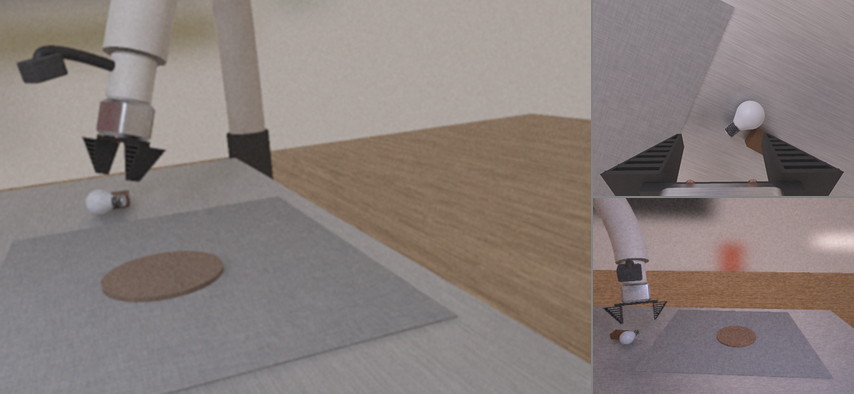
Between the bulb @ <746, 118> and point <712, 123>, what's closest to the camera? The bulb @ <746, 118>.
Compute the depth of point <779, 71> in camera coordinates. Around 16.4 cm.
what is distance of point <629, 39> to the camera Around 15.3 cm.
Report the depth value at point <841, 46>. Around 16.0 cm.
